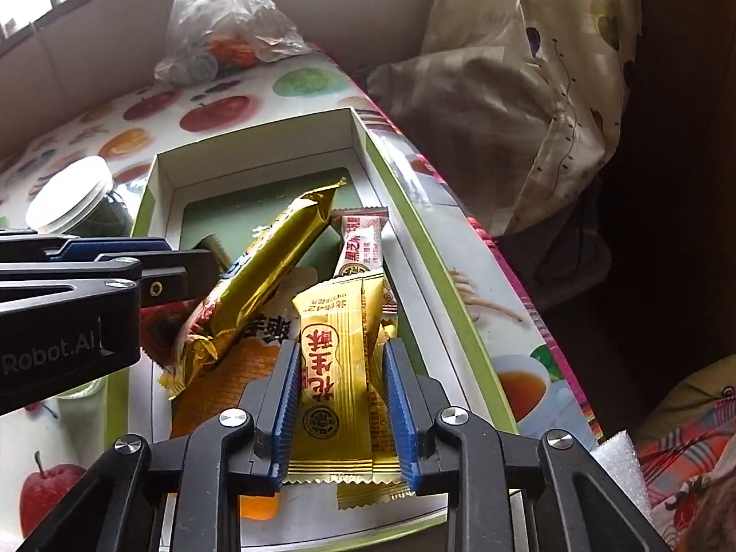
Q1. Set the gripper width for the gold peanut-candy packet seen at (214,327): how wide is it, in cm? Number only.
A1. 2.2

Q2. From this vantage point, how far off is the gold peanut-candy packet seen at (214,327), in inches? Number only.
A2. 5.4

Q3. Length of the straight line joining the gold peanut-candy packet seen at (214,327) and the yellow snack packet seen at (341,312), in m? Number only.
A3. 0.058

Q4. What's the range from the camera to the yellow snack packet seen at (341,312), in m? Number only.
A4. 0.117

